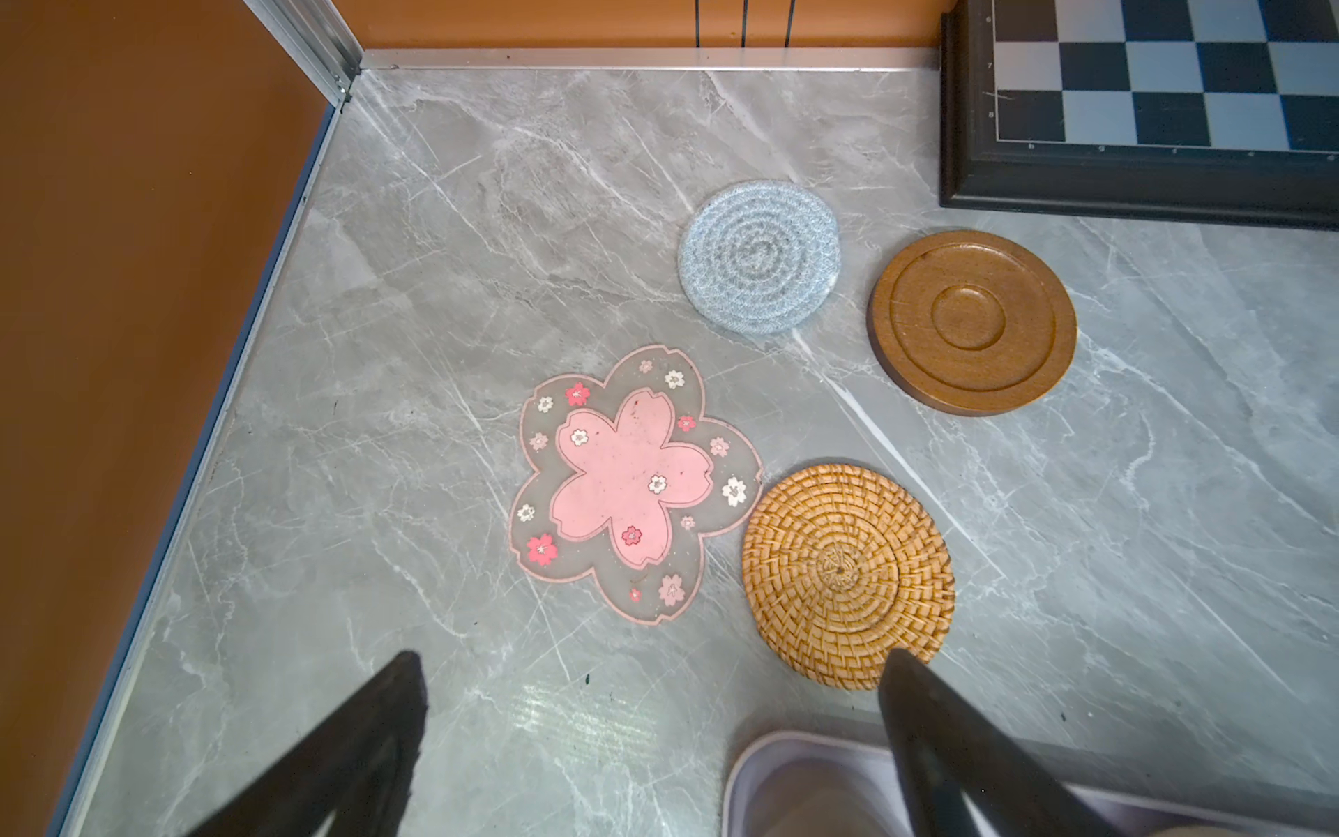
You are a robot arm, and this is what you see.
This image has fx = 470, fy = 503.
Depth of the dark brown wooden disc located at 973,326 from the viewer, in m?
0.279 metres.
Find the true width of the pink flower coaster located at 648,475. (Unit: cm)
14.1 centimetres.
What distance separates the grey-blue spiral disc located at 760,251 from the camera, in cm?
30.9 centimetres.
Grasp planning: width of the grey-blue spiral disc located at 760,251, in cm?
10.4 centimetres.
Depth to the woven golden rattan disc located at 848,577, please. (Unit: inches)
9.9 inches.
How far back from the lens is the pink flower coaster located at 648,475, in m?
0.283 metres.
